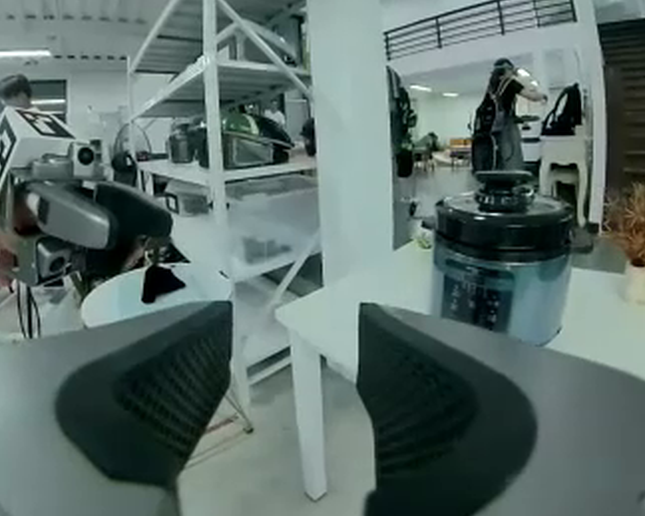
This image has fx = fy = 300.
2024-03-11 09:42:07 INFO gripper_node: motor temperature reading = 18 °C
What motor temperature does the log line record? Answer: 18 °C
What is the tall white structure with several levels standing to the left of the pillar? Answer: It is a shelving unit.
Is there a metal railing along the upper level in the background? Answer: Yes, a dark railing runs along the upper level.
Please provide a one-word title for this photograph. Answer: Workspace
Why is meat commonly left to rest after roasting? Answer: Resting allows the meat to retain more of its juices when it is carved.
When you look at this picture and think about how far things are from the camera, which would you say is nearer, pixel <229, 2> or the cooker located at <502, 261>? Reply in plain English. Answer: Of pixel <229, 2> and the cooker located at <502, 261>, the shallower in depth is the cooker located at <502, 261>.
